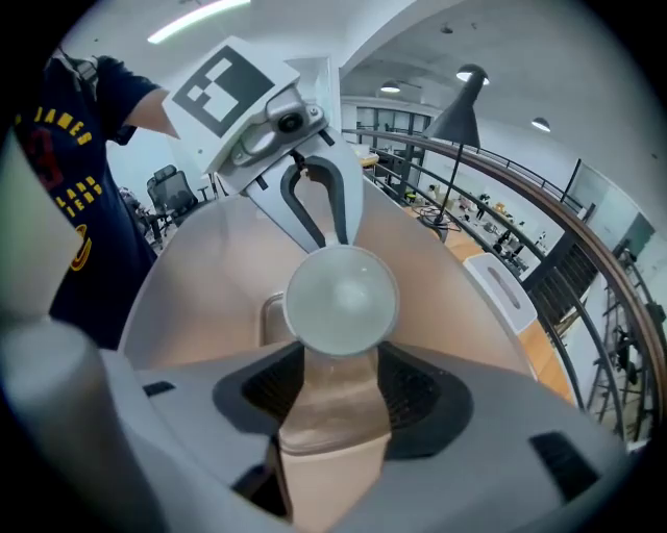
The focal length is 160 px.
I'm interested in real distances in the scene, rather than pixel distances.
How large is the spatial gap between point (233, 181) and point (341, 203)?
3.75 inches

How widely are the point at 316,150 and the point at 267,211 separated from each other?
6.5 cm

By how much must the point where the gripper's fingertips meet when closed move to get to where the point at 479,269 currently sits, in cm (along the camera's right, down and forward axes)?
(34.8, -4.3, 20.4)

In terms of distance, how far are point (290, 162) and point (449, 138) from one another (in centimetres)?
35.9

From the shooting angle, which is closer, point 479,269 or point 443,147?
point 479,269

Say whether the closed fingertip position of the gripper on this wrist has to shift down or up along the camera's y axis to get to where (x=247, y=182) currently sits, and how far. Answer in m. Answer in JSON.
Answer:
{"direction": "up", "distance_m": 0.122}

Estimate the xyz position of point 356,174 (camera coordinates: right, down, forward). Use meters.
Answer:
(0.013, -0.076, 0.120)

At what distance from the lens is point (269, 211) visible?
12.2cm

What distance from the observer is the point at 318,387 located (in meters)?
0.23

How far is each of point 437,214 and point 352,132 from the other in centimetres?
242.7

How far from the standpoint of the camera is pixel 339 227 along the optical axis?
0.437ft

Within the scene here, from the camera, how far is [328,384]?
0.758 ft

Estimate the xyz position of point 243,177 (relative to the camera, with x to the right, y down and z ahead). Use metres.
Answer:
(-0.082, -0.074, 0.109)

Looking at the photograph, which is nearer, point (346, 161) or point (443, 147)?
point (346, 161)

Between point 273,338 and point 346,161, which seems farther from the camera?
point 273,338

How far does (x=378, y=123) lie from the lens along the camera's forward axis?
483.8cm

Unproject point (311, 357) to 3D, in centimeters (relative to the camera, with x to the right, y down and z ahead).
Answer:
(-5.5, 17.0, 26.1)

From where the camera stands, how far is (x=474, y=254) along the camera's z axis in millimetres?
426

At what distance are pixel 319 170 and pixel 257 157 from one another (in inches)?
2.18

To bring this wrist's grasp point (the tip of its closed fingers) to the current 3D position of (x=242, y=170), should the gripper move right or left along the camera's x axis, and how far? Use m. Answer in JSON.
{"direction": "left", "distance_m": 0.076}

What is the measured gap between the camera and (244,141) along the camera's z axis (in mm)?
91

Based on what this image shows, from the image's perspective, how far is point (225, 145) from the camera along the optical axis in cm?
8.3

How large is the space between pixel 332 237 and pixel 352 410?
0.27 m

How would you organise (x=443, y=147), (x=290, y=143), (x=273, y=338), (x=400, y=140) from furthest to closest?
1. (x=400, y=140)
2. (x=443, y=147)
3. (x=273, y=338)
4. (x=290, y=143)

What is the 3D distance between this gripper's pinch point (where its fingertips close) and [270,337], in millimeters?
243

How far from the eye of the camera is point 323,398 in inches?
8.47

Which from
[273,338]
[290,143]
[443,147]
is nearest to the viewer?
[290,143]
